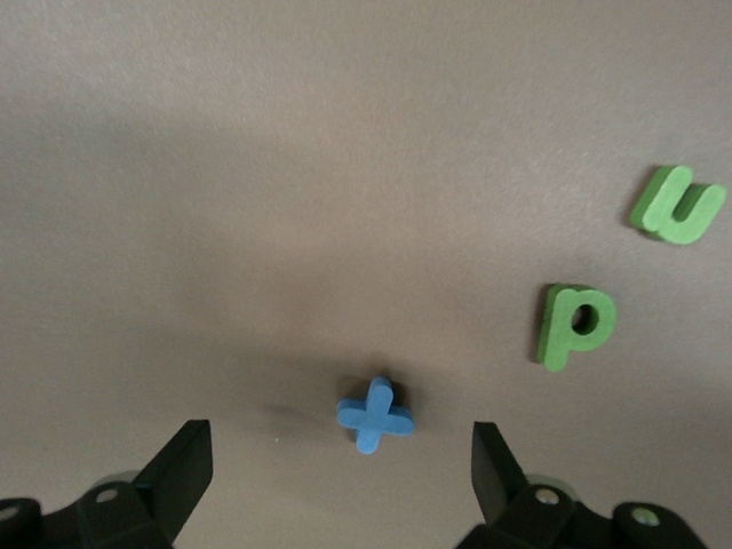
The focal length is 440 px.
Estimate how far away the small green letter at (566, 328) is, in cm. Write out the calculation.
Physical span ≈ 2.4 cm
Endpoints: (542, 324), (608, 335)
Span in pixels = √((608 − 542)² + (335 − 324)²) = 67 px
Distance = focal length × physical span / span in pixels = 440 × 2.4 / 67 = 15.8 cm
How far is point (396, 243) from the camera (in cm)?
16.2
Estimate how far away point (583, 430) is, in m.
0.181
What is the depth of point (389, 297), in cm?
16.6
